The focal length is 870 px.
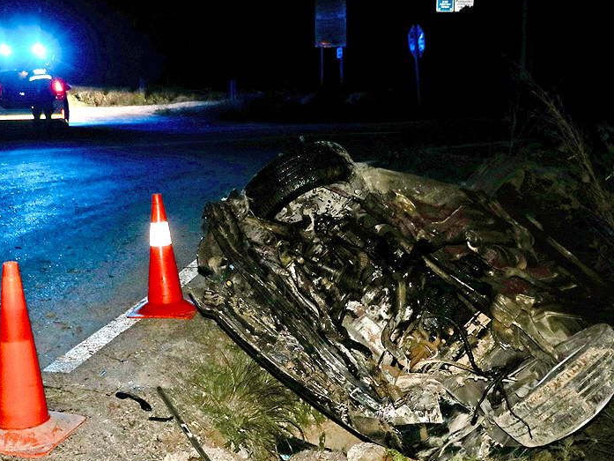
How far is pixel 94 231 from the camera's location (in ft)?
28.7

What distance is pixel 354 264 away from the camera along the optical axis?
3986mm

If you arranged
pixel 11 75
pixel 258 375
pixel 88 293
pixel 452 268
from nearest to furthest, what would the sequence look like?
1. pixel 452 268
2. pixel 258 375
3. pixel 88 293
4. pixel 11 75

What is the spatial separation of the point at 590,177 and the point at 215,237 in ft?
8.07

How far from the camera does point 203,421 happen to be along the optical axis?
434cm

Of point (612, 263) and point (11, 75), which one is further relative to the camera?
point (11, 75)

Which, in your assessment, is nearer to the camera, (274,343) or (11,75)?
(274,343)

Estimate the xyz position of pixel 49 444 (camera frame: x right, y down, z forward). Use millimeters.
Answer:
(-1166, 971, 3951)

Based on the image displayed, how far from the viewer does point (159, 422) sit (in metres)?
4.26

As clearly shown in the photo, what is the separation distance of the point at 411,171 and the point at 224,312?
571 centimetres

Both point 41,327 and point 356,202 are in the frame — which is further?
point 41,327

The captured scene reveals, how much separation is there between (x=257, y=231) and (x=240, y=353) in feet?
3.48

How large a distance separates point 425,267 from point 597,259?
1572 mm

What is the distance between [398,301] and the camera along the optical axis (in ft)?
12.5

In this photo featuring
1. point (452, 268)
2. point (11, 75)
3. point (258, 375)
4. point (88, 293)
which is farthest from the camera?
point (11, 75)

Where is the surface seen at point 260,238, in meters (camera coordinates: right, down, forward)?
(-0.23, 0.04, 4.32)

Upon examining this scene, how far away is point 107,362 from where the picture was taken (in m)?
5.02

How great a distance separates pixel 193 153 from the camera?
1532 centimetres

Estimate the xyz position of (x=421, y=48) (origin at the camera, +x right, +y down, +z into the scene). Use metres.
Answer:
(3.51, -5.56, 26.69)

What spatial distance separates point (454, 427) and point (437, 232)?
934 mm

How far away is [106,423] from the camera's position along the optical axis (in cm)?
421

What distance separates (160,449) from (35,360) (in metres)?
0.76

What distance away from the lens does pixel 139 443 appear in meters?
4.04
